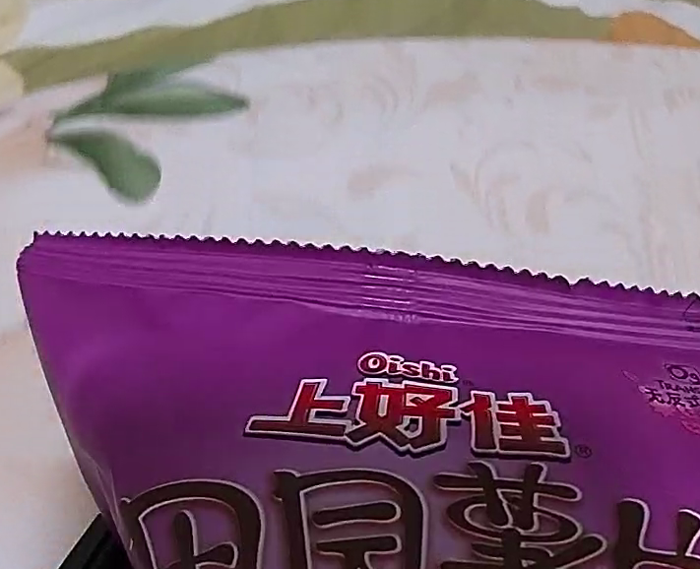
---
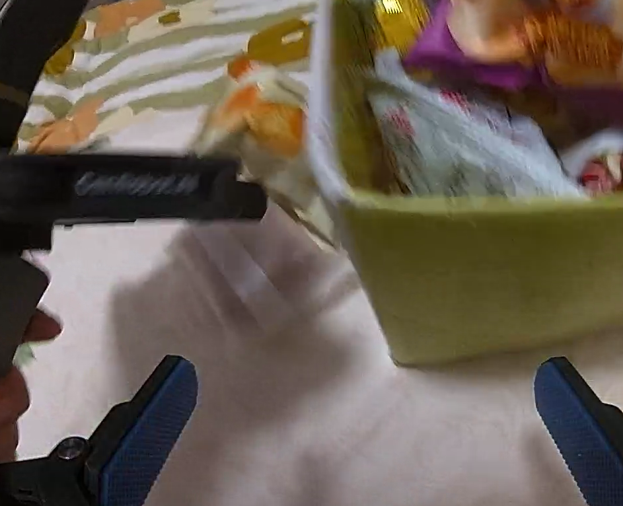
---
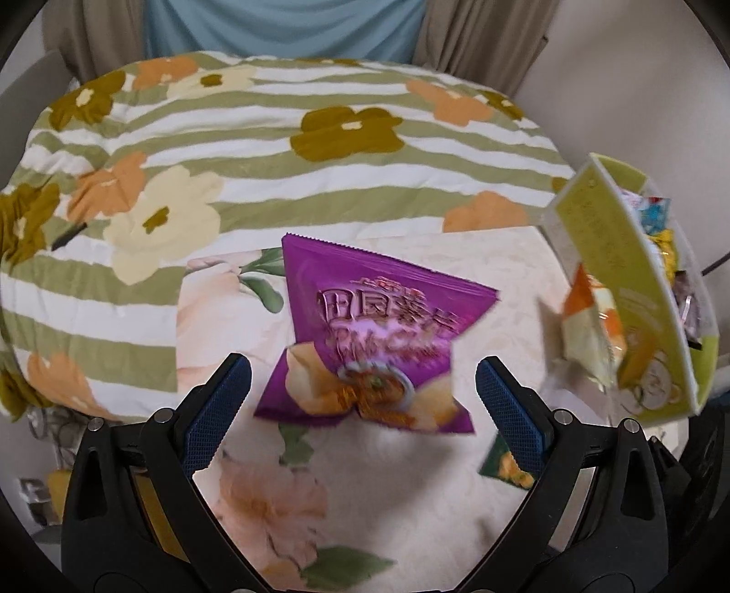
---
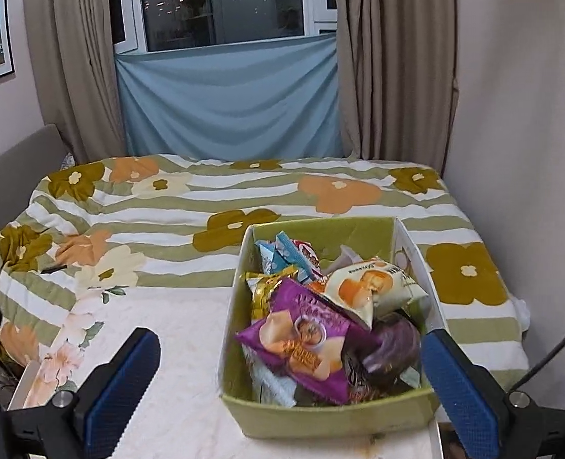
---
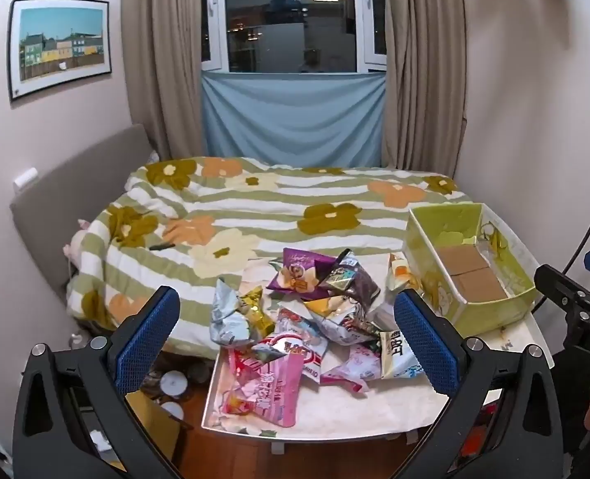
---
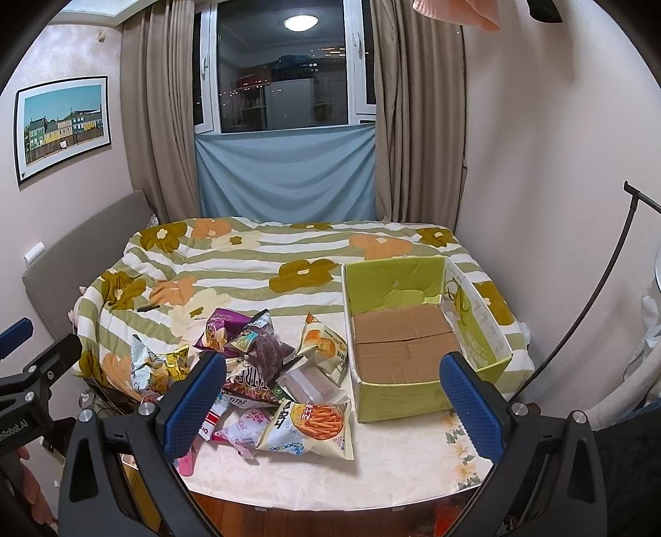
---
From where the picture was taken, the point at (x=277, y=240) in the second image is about 22.0 cm away.
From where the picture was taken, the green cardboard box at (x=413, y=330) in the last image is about 52.7 cm away.
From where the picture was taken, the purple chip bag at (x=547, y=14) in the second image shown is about 11.5 cm away.
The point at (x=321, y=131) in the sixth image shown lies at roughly 139.4 cm from the camera.
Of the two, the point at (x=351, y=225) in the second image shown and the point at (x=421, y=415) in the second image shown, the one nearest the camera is the point at (x=351, y=225) in the second image shown.
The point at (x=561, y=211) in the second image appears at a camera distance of 8.1 cm.
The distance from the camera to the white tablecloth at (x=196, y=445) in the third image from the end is 32.0 cm.
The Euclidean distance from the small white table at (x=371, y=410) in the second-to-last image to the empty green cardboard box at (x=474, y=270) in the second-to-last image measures 43.3 cm.
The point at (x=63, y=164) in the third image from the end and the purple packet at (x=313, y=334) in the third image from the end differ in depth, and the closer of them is the purple packet at (x=313, y=334) in the third image from the end.
